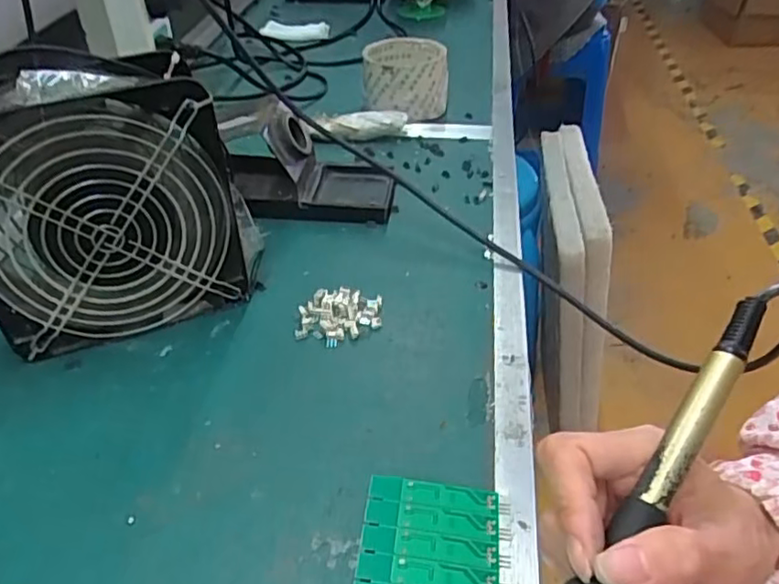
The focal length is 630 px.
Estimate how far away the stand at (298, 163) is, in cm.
49.7
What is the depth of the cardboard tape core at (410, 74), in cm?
63.2
